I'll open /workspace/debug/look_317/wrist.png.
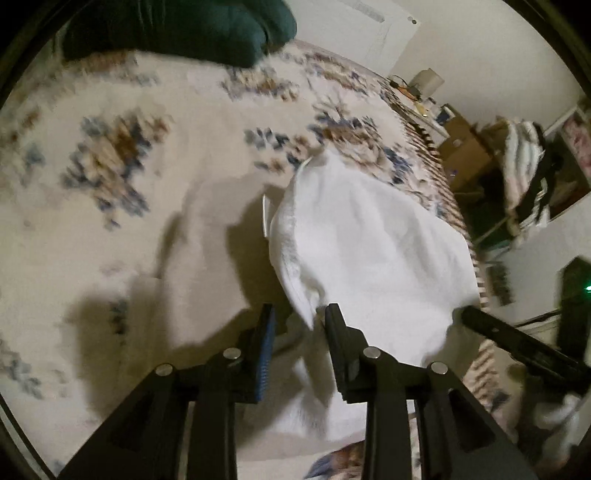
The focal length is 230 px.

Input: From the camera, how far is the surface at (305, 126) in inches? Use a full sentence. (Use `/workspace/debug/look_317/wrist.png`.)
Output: The distance from the camera to the surface at (305, 126) is 15.9 inches.
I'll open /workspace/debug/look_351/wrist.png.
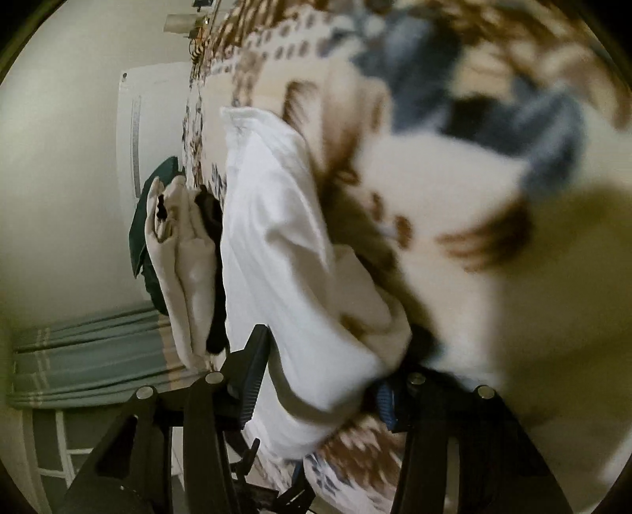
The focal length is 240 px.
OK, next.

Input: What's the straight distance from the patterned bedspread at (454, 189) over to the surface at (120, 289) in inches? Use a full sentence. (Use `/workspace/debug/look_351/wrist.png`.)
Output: The patterned bedspread at (454, 189) and the surface at (120, 289) sit about 91.6 inches from each other.
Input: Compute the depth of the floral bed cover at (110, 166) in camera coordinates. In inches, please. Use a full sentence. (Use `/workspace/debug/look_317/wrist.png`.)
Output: The range from the camera to the floral bed cover at (110, 166) is 8.4 inches.
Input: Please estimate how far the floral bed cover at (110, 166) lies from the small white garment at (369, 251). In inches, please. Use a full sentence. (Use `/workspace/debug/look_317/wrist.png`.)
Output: The straight-line distance between the floral bed cover at (110, 166) and the small white garment at (369, 251) is 12.8 inches.
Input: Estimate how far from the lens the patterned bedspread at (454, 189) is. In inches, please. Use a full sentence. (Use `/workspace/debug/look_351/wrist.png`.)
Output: The image puts the patterned bedspread at (454, 189) at a depth of 2.4 inches.
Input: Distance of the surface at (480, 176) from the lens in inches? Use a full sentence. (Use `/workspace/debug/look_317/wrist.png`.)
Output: The surface at (480, 176) appears at a camera distance of 47.0 inches.
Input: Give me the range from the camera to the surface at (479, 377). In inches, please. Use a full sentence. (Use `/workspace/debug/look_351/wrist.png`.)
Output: In camera coordinates, the surface at (479, 377) has a depth of 2.5 inches.
